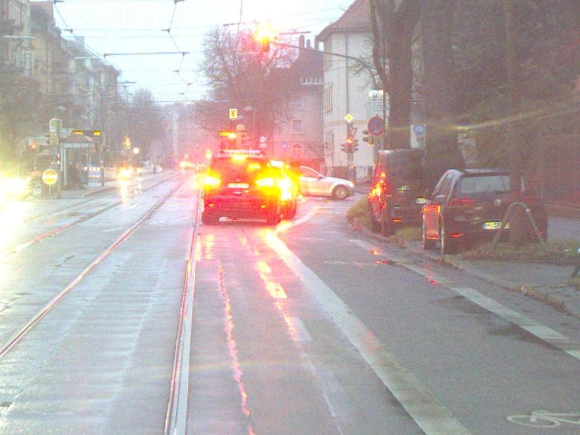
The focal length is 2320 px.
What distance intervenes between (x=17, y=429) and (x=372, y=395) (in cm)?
313

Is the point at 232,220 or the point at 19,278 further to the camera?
the point at 232,220

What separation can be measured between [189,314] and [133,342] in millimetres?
3526

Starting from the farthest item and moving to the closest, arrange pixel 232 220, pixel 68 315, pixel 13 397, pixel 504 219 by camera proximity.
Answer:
pixel 232 220, pixel 504 219, pixel 68 315, pixel 13 397

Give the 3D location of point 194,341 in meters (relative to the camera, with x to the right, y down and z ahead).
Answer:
(-0.78, 1.00, 18.89)

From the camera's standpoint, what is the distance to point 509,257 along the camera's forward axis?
34.6 meters

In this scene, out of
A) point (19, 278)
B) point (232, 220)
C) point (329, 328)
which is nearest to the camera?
point (329, 328)

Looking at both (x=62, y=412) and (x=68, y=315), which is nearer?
(x=62, y=412)

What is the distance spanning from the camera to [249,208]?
57207mm

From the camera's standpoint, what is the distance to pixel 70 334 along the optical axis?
779 inches

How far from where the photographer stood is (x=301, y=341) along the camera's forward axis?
1917 cm

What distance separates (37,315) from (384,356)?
5.34 m

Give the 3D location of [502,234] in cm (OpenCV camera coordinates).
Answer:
(346, 28, 3810)

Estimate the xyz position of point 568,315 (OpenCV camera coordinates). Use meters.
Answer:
(2.78, 0.96, 23.25)

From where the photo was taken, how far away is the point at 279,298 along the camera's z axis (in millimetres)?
24888

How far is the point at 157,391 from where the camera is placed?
1497 centimetres

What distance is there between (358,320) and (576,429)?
8.30 meters

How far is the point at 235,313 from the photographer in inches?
884

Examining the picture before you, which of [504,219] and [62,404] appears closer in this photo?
[62,404]

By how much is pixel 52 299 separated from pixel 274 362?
7.95m

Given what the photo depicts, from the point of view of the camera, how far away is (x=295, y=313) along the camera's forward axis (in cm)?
2275

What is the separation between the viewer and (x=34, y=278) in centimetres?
2882

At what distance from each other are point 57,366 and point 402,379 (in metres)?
2.72
